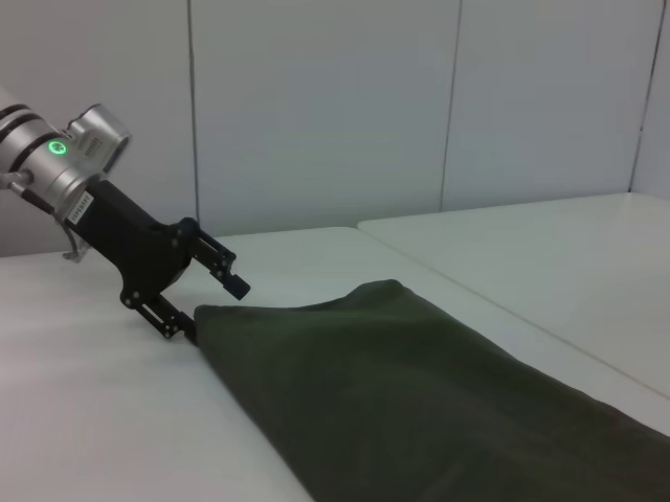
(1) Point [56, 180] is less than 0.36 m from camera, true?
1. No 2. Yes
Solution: 1. No
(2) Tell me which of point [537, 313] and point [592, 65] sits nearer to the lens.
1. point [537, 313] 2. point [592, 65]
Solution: 1. point [537, 313]
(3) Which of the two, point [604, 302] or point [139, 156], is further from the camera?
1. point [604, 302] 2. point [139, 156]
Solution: 2. point [139, 156]
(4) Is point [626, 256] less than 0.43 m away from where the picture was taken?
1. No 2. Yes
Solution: 1. No
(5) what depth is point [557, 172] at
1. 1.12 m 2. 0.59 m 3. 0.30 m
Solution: 1. 1.12 m
